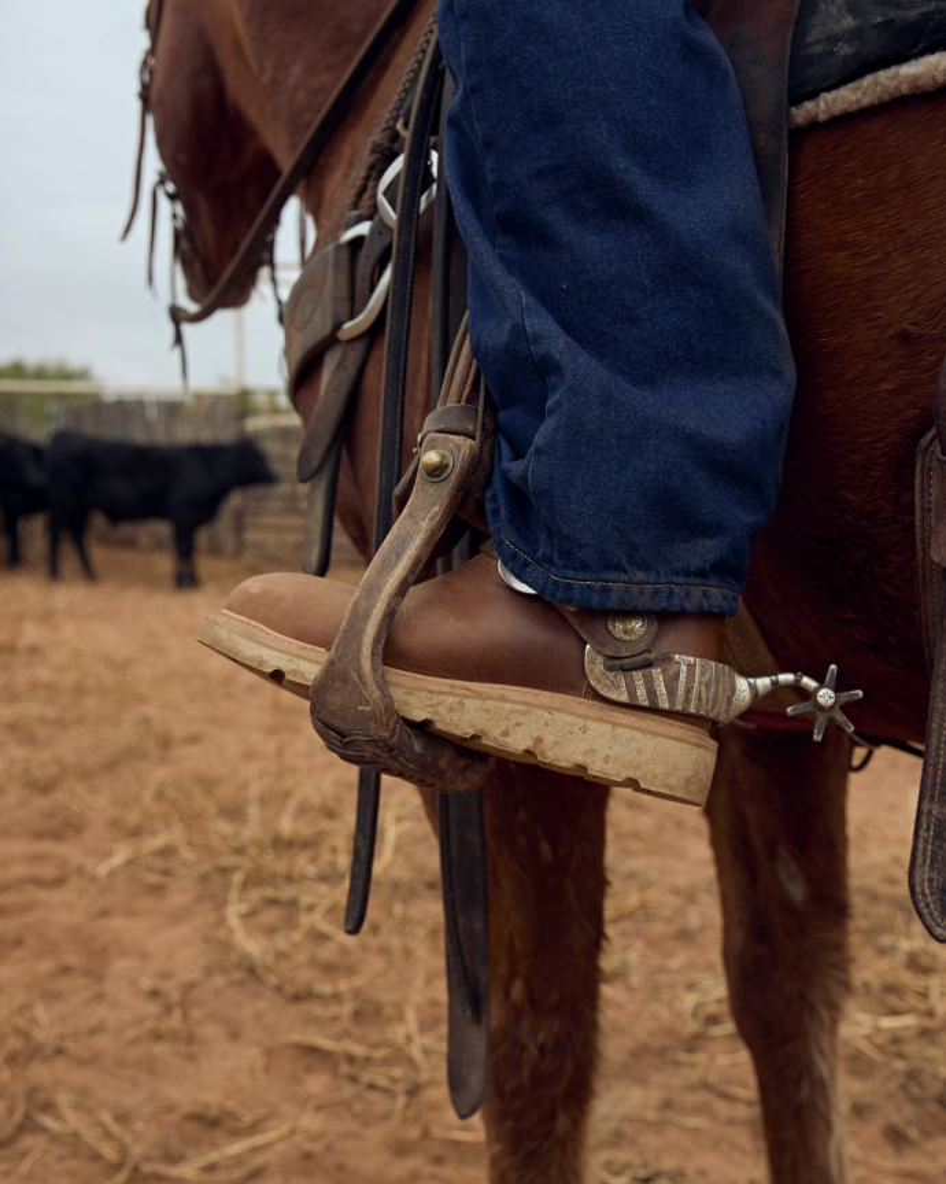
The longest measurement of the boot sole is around 0.303 m.
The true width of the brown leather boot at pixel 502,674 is 0.091 m.
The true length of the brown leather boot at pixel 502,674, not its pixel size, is 0.296 m.
